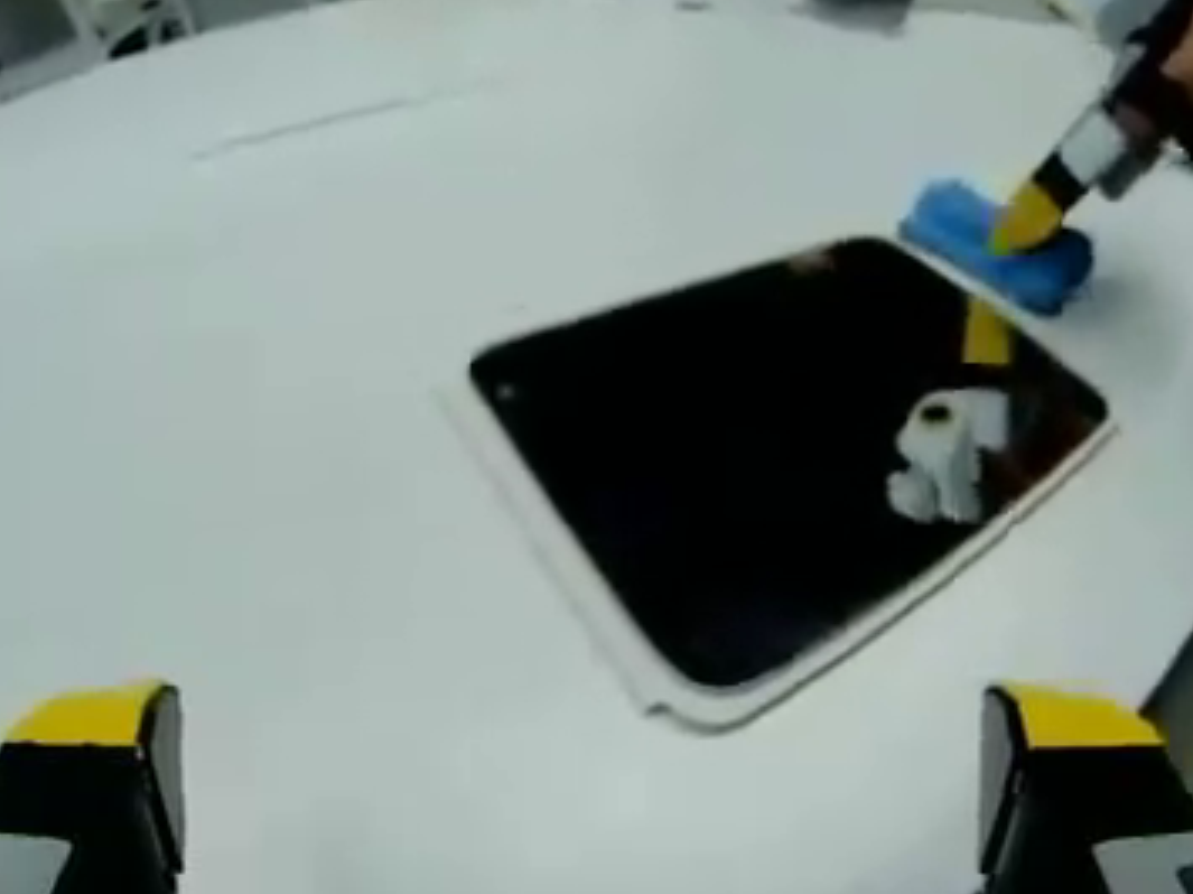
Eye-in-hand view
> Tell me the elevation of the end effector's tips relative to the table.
2.3 inches
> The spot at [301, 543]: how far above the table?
0.0 inches
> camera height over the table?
7.0 inches
